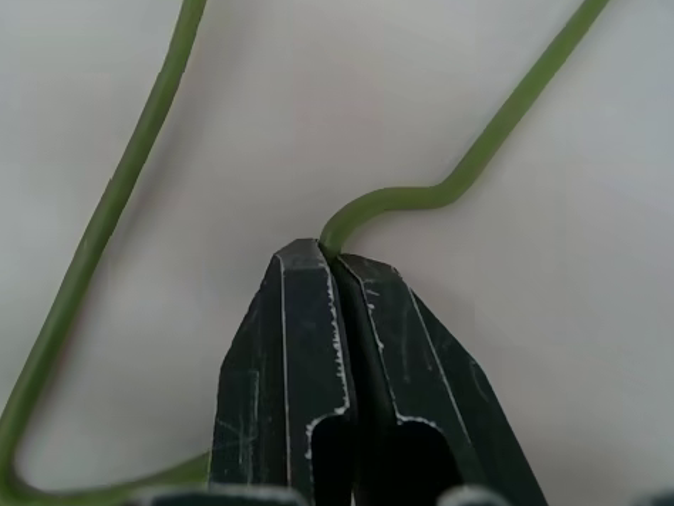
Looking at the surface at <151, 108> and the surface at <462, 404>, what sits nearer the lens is the surface at <462, 404>.
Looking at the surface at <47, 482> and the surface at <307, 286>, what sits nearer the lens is the surface at <307, 286>.
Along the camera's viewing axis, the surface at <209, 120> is 12 centimetres out.
